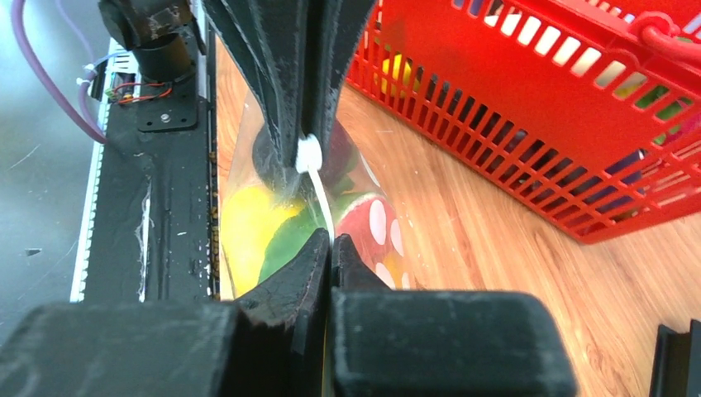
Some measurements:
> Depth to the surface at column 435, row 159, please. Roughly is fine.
Approximately 451 mm
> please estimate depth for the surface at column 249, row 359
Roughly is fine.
Approximately 43 mm
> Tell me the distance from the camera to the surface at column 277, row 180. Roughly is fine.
Approximately 181 mm
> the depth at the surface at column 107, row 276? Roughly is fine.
Approximately 348 mm
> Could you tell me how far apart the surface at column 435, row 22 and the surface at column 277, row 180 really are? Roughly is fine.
Approximately 234 mm
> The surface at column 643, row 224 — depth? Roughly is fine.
Approximately 325 mm
